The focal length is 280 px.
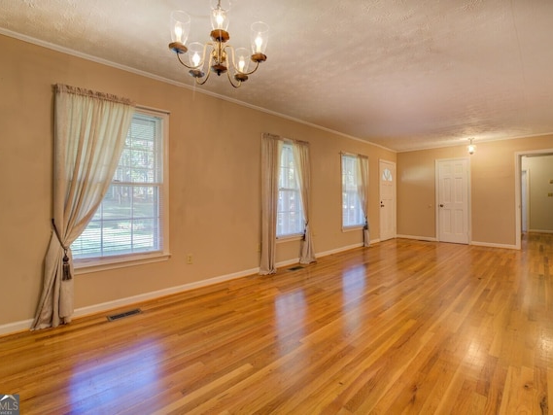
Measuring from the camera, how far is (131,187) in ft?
10.5

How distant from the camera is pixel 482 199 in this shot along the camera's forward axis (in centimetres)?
706

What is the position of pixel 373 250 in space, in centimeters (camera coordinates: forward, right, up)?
(653, 222, -98)

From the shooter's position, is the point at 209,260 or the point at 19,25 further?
the point at 209,260

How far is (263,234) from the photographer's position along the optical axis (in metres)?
4.51

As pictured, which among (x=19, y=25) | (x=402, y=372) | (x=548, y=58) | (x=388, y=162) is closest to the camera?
(x=402, y=372)

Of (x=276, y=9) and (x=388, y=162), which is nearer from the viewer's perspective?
(x=276, y=9)

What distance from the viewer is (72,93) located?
270 centimetres

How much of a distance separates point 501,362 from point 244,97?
396cm

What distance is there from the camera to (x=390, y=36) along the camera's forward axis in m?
2.51

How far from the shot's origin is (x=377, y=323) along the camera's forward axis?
2.77m

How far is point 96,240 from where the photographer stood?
2.94 metres

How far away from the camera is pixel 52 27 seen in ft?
7.79

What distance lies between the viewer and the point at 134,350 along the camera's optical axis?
7.33ft

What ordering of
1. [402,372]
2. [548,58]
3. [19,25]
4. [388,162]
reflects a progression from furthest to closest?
[388,162], [548,58], [19,25], [402,372]

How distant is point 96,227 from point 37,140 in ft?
3.22

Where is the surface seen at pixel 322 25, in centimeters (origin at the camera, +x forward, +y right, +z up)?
(234, 38, 151)

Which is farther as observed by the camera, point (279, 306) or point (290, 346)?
point (279, 306)

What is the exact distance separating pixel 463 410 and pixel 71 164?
3.63 meters

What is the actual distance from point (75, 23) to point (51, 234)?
6.21 ft

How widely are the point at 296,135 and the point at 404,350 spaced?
3839 millimetres

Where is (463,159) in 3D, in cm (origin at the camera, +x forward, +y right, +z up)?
(730, 473, 121)

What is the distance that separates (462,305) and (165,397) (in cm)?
316
